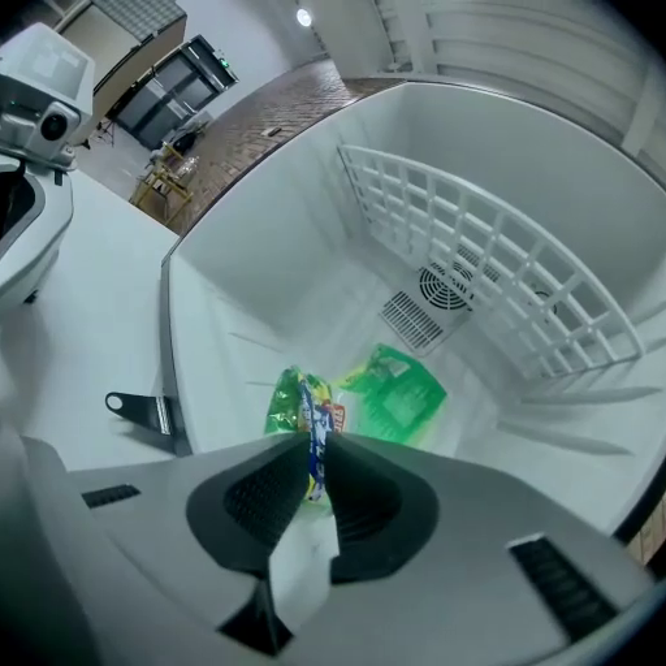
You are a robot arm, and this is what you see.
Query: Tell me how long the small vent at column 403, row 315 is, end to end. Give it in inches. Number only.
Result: 3.4
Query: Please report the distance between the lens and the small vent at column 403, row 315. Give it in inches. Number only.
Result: 10.4
